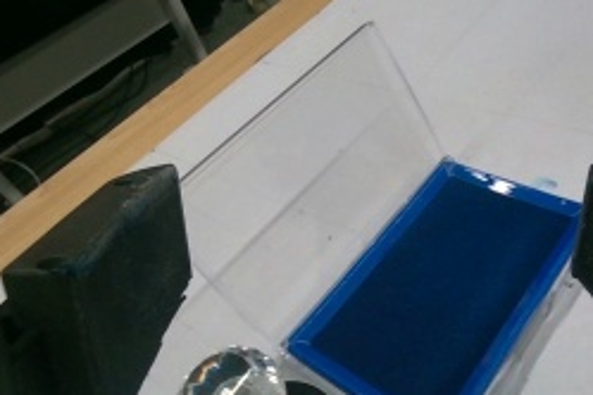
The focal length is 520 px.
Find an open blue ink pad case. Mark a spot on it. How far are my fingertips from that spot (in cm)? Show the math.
Where the fingertips would meet: at (378, 206), depth ≈ 10.8 cm
Open blue ink pad case: at (446, 301), depth ≈ 22.5 cm
Ahead = object depth − fingertip depth = 22.5 − 10.8 = 11.7 cm
Right of the fingertips ≈ 3.5 cm
Down from the fingertips ≈ 3.6 cm
Distance = √(ahead² + right² + down²) = √(11.7² + 3.5² + 3.6²) = 12.7 cm
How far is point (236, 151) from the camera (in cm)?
21.4
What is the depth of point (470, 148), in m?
0.306
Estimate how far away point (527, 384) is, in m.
0.208
